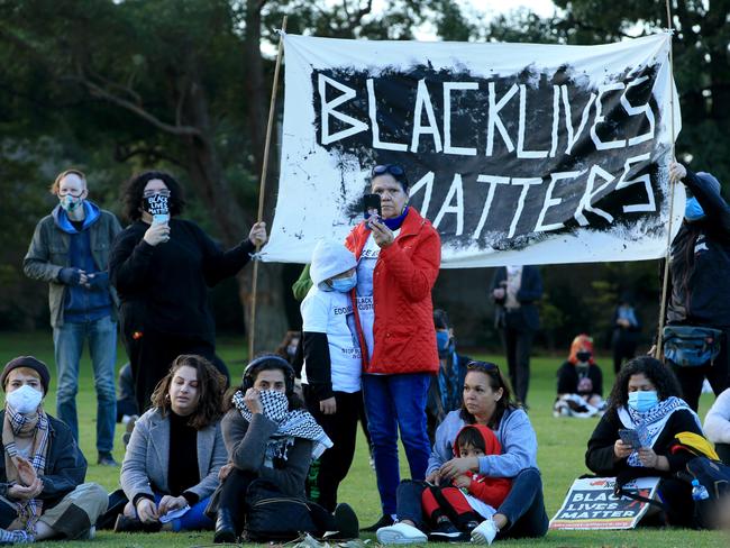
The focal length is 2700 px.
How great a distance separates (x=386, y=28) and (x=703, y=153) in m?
6.48

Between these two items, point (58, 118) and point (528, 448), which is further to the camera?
point (58, 118)

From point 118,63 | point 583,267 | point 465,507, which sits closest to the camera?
point 465,507

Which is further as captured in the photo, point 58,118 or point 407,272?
point 58,118

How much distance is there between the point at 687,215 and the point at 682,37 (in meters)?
33.2

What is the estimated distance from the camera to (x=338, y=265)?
15.0 metres

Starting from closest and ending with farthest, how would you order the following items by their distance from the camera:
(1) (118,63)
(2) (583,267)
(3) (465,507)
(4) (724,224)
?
(3) (465,507) → (4) (724,224) → (1) (118,63) → (2) (583,267)

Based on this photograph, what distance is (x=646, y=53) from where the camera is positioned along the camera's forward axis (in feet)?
58.9

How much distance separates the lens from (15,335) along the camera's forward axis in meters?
76.5

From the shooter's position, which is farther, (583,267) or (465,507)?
(583,267)

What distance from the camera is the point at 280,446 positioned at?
567 inches

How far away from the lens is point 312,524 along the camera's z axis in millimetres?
13625

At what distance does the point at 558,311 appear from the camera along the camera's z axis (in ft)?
248

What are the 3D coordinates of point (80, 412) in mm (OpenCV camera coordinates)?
(-3365, 1639, 31924)

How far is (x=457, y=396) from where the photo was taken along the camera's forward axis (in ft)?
69.1

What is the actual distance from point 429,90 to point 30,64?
105 feet

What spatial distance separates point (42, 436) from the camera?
46.1 ft

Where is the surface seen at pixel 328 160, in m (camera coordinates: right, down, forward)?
(-0.24, -0.73, 17.41)

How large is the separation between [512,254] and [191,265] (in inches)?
87.6

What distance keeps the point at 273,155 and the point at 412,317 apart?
40526 mm

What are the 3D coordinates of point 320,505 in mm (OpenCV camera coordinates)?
(-234, 1221, 14222)

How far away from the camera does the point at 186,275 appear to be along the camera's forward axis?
1672cm

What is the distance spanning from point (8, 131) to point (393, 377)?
41.1m
